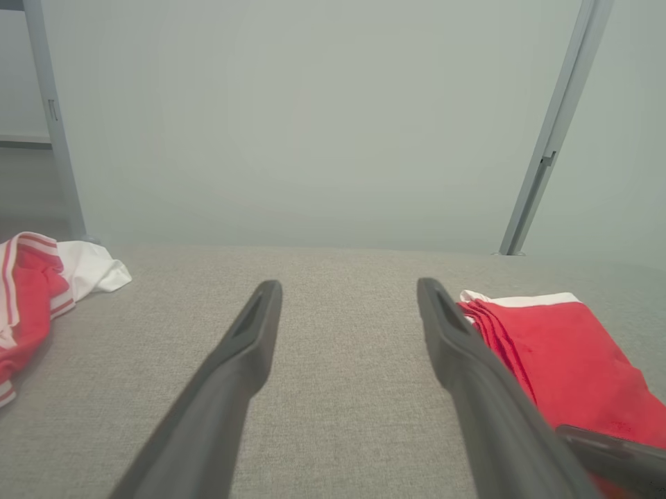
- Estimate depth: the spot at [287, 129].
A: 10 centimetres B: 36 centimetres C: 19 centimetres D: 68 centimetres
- D
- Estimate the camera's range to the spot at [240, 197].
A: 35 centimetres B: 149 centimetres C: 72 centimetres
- C
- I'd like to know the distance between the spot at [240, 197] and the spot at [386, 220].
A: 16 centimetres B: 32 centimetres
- B
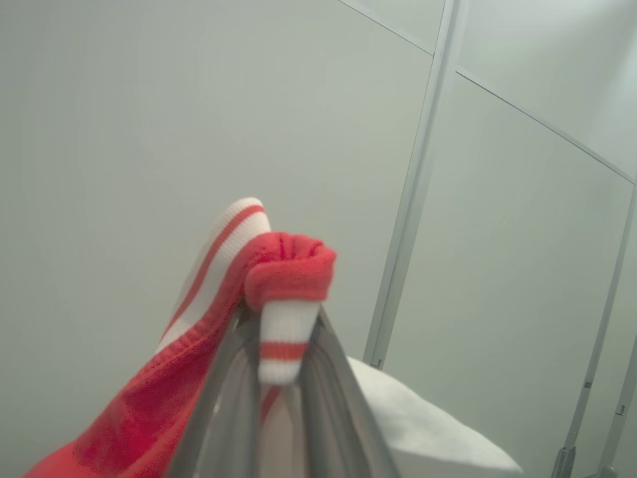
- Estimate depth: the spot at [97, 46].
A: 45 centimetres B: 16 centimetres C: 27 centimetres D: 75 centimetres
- A
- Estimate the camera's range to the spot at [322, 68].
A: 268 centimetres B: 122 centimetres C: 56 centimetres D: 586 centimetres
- C
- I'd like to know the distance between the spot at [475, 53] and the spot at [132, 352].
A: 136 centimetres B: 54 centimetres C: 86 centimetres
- C
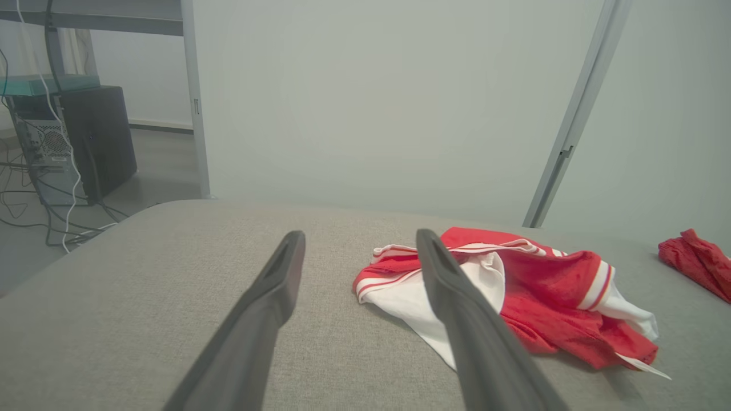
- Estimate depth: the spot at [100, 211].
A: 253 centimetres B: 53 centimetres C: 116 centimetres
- C
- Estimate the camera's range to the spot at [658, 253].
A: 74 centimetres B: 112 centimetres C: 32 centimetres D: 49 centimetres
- D
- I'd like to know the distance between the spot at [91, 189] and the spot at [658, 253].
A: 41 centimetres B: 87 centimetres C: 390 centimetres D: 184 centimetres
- D
